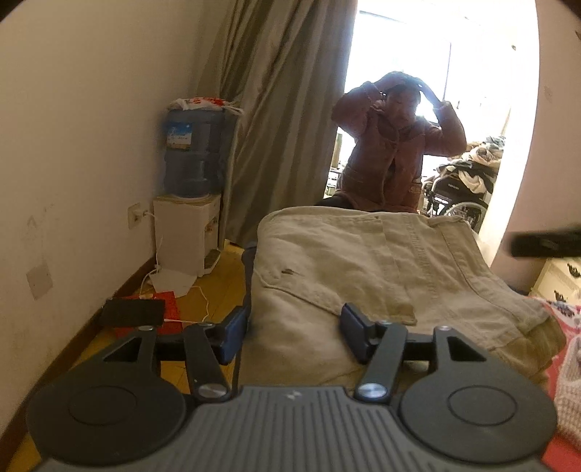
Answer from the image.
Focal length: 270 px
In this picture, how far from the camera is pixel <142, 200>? 1.072 m.
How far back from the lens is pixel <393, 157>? 1.140 m.
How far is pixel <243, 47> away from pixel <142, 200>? 1.012 m.
